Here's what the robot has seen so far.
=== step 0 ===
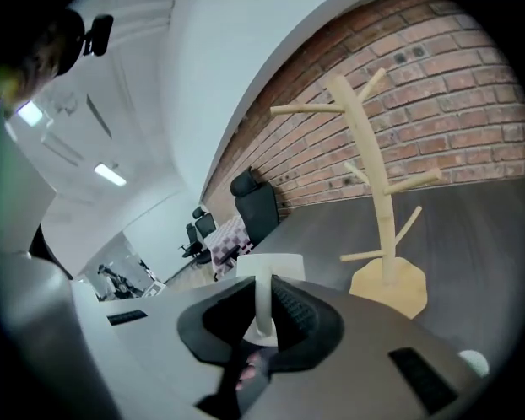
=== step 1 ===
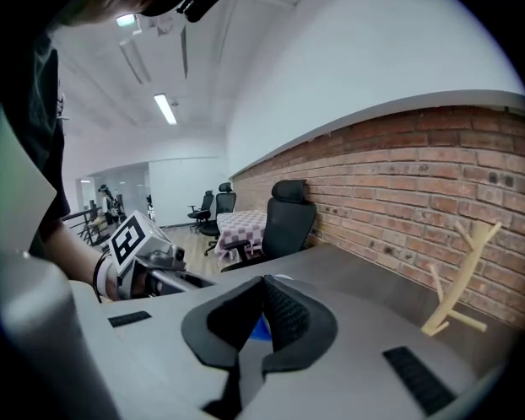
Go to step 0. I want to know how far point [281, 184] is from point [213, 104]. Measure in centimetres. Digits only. 70.6
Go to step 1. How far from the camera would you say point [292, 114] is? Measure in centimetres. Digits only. 75.5
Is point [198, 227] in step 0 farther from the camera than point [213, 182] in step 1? no
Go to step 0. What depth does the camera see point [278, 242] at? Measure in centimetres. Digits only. 58.3
